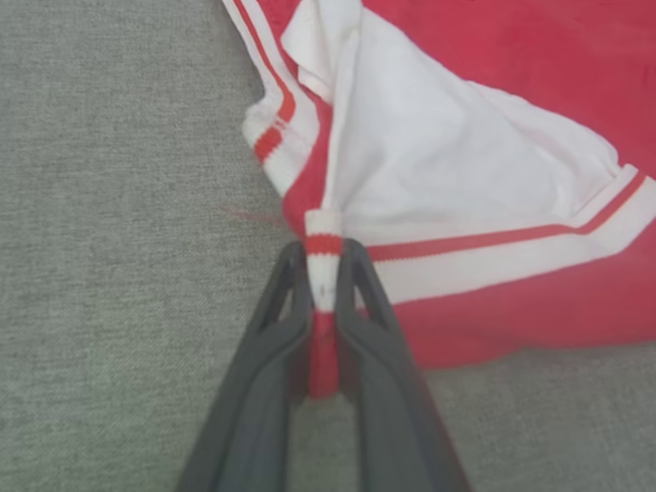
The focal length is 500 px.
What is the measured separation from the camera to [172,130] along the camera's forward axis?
0.179m

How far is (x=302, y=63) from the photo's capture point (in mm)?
169

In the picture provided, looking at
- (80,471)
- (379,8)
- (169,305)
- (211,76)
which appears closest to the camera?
(80,471)

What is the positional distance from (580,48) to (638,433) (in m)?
0.169

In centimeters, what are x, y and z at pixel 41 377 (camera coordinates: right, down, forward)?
(-7.7, 3.5, 13.6)

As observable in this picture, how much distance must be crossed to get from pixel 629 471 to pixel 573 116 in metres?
0.135

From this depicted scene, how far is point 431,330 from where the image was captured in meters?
0.137

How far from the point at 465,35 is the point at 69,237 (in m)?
0.183

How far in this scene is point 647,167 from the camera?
0.634ft

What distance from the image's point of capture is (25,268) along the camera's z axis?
0.486ft

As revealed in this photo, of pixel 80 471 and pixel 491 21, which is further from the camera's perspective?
pixel 491 21

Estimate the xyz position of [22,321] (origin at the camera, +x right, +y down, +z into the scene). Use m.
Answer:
(-0.086, 0.021, 0.142)

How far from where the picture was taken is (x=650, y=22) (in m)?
0.247

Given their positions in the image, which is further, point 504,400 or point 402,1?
point 402,1

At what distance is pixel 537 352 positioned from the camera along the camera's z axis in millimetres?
159

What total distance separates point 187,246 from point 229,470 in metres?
0.105

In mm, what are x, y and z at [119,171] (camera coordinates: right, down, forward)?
(-70, -25, 168)

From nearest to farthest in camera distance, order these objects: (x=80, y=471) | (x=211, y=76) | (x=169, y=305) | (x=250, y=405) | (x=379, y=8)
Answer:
(x=250, y=405) → (x=80, y=471) → (x=169, y=305) → (x=211, y=76) → (x=379, y=8)

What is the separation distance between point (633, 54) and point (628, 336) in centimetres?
14.5

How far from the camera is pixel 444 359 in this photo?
0.150 m

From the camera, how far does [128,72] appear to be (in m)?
0.189

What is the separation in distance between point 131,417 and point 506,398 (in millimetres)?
108

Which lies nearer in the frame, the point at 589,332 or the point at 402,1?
the point at 589,332
